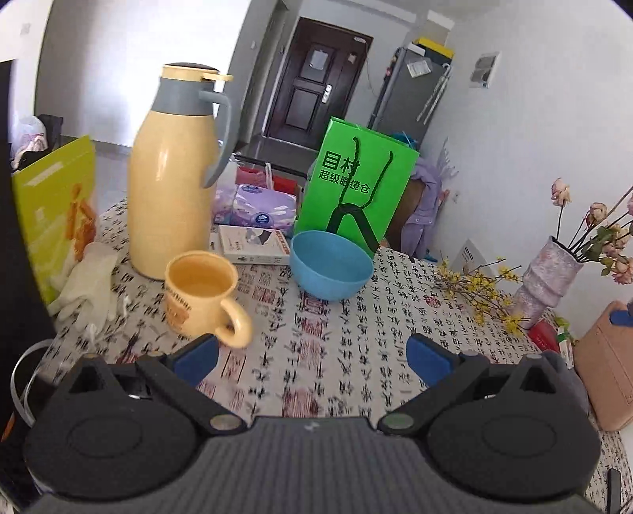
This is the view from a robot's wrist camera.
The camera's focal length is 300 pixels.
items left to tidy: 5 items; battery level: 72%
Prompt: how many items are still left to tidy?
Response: there are 5 items left to tidy.

Prompt: how far away is point (465, 256) from the camera in this shot
Tell me briefly.
Response: Its depth is about 155.3 cm.

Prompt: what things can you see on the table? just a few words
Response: jug, mug, bowl, bags, flowers, tissue packs

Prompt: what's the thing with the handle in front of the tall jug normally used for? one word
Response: drinking

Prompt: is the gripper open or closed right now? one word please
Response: open

